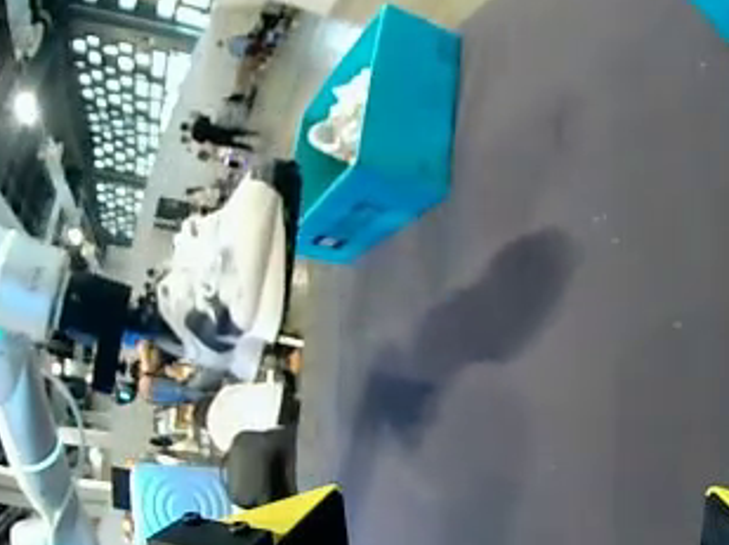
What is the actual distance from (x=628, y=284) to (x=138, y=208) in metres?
8.738

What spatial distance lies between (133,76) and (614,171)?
339.19 inches

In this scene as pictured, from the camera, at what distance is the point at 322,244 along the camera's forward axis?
864 millimetres

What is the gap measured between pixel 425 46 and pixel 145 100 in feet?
26.987

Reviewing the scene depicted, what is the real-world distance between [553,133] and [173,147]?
8.272 m

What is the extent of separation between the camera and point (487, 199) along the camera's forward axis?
0.570m

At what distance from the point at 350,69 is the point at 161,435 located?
477.9 cm

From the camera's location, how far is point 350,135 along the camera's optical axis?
0.846m

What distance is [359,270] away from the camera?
89.4cm

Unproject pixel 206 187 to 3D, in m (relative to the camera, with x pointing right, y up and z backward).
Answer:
(-2.700, 1.401, -7.942)

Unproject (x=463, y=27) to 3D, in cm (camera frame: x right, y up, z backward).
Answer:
(13.5, 40.5, -73.6)

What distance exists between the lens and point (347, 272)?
3.100 ft

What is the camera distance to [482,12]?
2.271 feet

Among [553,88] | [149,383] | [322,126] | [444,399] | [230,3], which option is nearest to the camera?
[553,88]

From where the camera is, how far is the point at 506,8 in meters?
0.632

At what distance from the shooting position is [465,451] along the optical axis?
519 mm

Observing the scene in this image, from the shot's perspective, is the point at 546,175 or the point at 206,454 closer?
the point at 546,175

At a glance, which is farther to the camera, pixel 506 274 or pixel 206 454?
pixel 206 454

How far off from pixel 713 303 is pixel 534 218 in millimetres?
226

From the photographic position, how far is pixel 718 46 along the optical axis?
1.008 feet

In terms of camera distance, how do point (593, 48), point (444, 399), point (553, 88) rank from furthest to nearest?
point (444, 399) → point (553, 88) → point (593, 48)

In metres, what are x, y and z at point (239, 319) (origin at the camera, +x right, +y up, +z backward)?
(-0.107, -0.037, -0.410)

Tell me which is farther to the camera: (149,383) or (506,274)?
(149,383)
